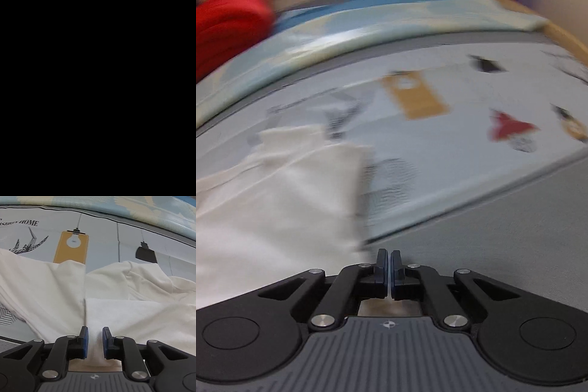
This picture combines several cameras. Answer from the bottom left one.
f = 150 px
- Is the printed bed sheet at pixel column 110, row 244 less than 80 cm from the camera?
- Yes
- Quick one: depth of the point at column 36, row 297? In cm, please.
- Approx. 23.0 cm
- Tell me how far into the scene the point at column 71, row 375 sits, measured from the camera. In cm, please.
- Approx. 6.0 cm
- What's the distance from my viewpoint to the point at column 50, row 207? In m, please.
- Approx. 0.345 m
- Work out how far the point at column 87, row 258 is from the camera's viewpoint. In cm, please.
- Approx. 29.6 cm
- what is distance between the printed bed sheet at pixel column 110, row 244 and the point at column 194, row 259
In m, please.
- Approx. 0.267 m
